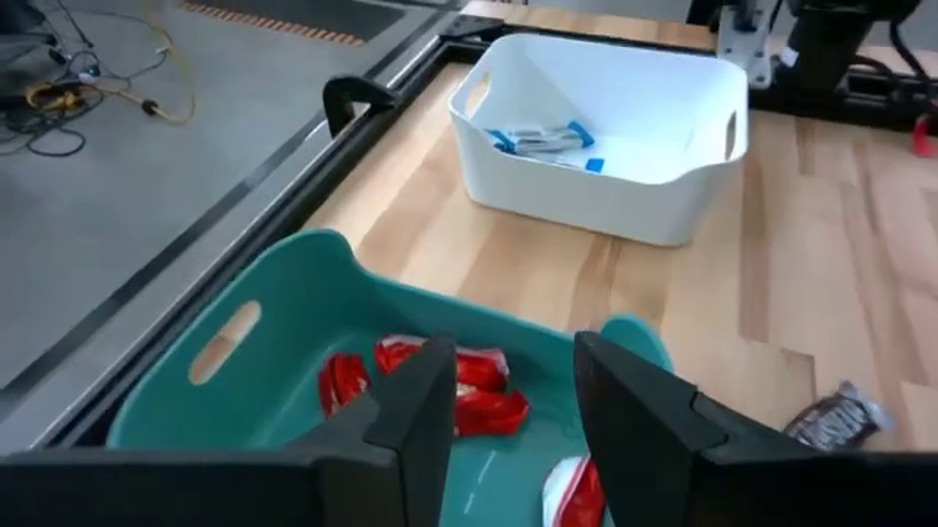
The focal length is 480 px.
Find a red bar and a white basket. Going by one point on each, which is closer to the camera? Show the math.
Red bar: pixel (576, 491), depth ≈ 21.3 cm
White basket: pixel (616, 132), depth ≈ 41.7 cm
Depths: 21.3 < 41.7
Closer to the camera: red bar
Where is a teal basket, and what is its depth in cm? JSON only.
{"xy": [220, 352], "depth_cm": 23.6}
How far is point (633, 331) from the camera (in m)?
0.21
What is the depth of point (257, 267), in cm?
23.6
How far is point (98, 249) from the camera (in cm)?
158.5
